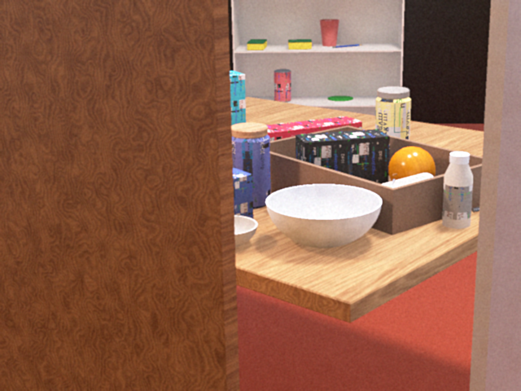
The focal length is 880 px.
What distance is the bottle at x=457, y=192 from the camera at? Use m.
1.40 m
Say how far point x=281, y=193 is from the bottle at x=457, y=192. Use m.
0.28 m
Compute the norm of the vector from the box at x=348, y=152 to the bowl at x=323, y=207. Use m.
0.20 m
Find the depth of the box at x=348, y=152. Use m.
1.60 m
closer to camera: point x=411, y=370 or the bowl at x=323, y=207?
The bowl at x=323, y=207
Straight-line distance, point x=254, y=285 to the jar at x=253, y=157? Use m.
0.31 m
